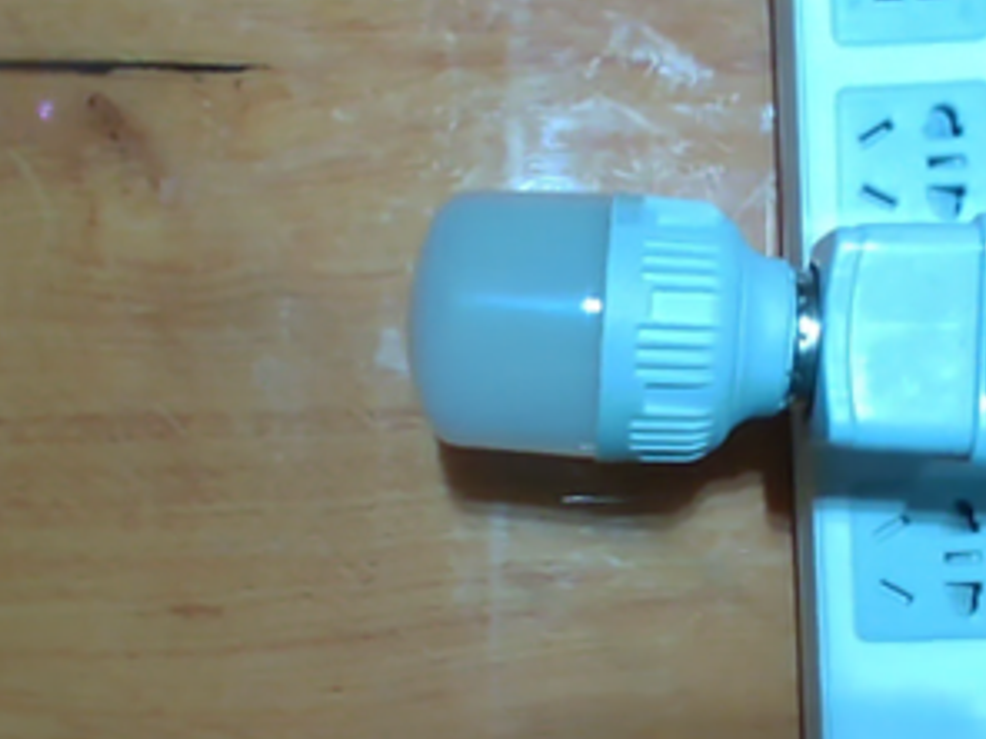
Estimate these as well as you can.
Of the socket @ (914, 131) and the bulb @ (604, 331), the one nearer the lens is the bulb.
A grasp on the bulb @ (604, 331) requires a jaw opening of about 46 mm.
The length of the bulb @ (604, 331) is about 68 mm.
